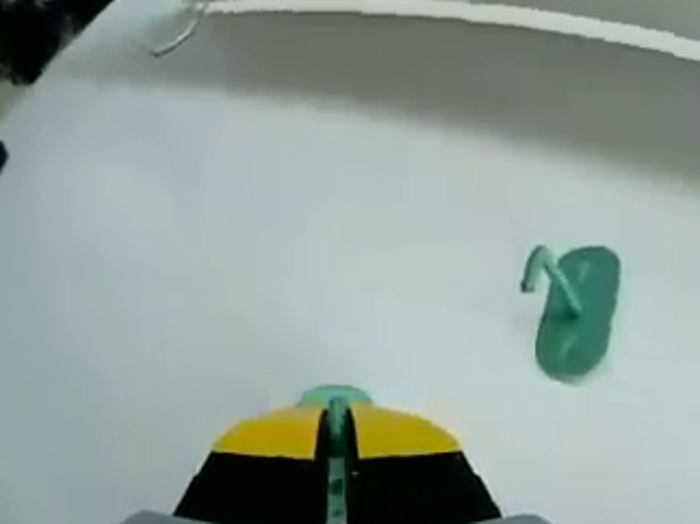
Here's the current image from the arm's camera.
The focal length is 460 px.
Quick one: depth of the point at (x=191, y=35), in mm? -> 313 millimeters
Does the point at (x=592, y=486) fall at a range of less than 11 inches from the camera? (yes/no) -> yes
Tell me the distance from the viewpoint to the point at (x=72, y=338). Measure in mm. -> 201 millimeters
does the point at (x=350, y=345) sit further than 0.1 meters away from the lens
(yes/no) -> yes
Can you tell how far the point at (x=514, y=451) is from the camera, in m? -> 0.127 meters
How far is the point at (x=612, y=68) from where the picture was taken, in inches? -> 7.0 inches
